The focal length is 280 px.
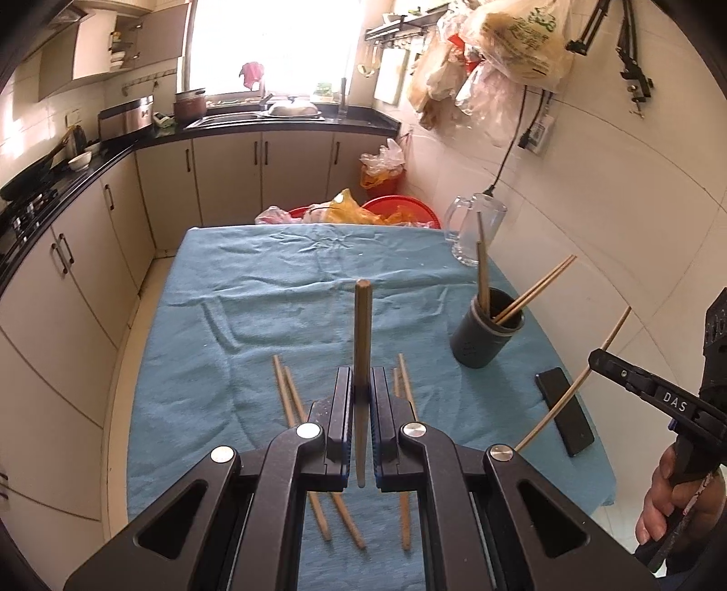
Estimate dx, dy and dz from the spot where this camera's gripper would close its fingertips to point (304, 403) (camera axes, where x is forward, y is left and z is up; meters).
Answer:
(0.185, 0.068, -0.086)

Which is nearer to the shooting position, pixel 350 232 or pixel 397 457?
pixel 397 457

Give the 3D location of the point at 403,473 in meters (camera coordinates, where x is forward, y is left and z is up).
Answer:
(0.062, -0.011, -0.044)

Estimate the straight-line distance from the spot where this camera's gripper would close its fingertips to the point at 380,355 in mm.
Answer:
263

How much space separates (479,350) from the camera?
0.369m

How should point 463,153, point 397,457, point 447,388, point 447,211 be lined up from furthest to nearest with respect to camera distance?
point 463,153 > point 447,211 > point 447,388 > point 397,457

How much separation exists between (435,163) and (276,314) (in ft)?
3.125

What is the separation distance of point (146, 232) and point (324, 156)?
1129 mm

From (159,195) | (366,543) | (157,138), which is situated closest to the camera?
(366,543)

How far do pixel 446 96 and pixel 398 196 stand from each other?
0.440m

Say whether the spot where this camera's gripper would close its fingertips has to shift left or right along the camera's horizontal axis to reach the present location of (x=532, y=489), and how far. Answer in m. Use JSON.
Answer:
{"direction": "right", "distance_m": 0.041}

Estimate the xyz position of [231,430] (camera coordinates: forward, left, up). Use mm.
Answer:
(272, 148, -147)

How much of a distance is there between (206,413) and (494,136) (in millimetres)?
859

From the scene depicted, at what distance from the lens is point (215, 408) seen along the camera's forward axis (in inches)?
11.20

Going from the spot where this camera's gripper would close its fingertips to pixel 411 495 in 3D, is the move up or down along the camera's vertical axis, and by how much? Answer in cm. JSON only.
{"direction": "down", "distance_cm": 18.0}

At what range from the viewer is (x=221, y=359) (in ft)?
1.093

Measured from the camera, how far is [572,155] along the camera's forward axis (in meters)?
0.439

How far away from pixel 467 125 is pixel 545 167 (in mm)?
381

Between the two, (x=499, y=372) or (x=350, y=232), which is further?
(x=350, y=232)

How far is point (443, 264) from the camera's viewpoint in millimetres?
578

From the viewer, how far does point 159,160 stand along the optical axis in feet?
3.388

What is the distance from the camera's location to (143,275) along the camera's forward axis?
1.236 meters

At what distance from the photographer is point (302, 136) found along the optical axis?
1.205 m

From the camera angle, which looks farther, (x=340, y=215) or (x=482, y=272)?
(x=340, y=215)

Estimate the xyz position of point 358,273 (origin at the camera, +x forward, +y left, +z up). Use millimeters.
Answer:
(504, 5, 52)

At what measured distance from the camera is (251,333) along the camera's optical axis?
1.218ft

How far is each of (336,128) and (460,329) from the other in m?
1.266
